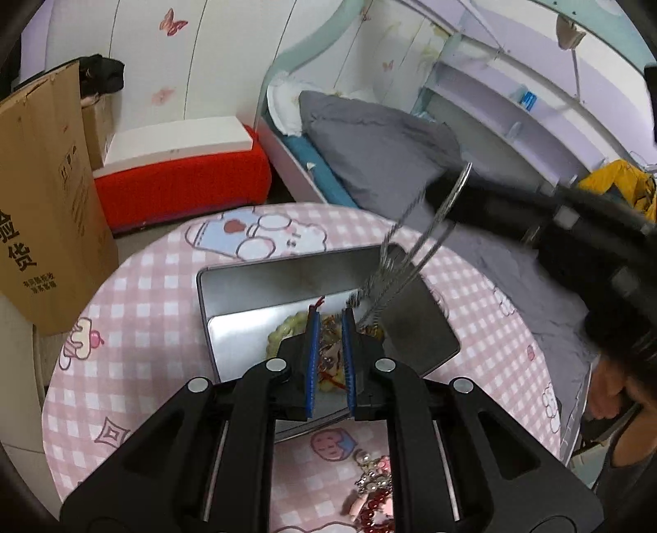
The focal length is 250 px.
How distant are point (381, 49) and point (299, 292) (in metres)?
1.555

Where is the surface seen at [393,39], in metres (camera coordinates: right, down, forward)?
(0.373, -1.256, 1.061)

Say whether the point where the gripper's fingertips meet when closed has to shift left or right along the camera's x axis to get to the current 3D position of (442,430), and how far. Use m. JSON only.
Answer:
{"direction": "right", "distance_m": 0.035}

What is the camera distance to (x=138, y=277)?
0.537ft

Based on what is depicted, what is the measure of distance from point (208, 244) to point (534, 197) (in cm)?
22.7

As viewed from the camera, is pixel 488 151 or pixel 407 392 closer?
pixel 407 392

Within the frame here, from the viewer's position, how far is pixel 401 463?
0.043 metres

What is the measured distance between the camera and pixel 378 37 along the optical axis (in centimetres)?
102.5

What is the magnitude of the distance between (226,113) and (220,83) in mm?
174

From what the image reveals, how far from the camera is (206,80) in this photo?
851 mm

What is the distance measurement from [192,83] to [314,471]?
129.4cm

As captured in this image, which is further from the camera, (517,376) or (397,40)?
(397,40)

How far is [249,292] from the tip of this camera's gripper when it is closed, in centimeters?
6.0

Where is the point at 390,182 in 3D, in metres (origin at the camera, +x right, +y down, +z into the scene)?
(0.204, -0.241, 0.823)

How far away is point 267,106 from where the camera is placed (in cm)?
101.4

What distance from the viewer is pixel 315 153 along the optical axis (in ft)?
3.037

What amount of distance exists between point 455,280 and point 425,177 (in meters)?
0.756

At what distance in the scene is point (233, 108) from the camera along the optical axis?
3.427ft

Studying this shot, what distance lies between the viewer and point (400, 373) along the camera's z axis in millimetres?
76

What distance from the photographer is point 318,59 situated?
102.7cm

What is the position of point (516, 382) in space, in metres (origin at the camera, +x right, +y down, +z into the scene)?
(0.224, 0.155, 0.213)

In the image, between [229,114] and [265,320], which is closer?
[265,320]

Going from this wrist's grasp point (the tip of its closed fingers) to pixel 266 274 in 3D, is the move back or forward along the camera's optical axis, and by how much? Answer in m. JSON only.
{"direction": "forward", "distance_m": 0.019}

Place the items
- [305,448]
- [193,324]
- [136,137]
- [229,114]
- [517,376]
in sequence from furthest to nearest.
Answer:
[229,114], [136,137], [517,376], [193,324], [305,448]

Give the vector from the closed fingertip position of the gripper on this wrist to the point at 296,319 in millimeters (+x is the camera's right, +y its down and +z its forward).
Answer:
(-25, 15, 55)

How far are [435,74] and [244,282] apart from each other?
1.960 meters

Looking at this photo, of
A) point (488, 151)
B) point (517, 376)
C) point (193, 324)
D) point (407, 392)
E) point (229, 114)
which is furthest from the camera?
point (488, 151)
